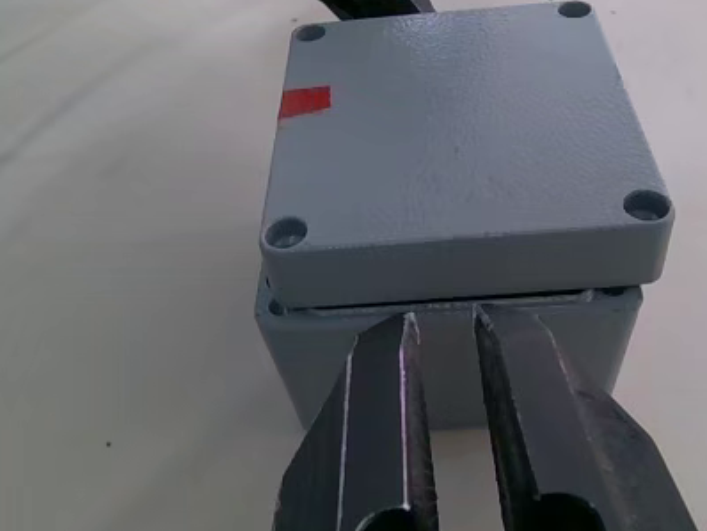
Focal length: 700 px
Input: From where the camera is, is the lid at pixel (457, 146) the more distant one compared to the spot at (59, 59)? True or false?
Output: false
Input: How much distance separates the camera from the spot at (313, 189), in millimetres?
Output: About 117 millimetres from the camera.
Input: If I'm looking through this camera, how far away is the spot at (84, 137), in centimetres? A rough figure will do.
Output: That's 23 centimetres.
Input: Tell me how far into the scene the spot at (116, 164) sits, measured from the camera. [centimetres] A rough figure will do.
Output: Estimated at 22 centimetres.
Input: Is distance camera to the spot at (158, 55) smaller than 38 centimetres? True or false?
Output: true
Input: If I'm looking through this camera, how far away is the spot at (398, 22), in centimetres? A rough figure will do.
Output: I'd estimate 15 centimetres.
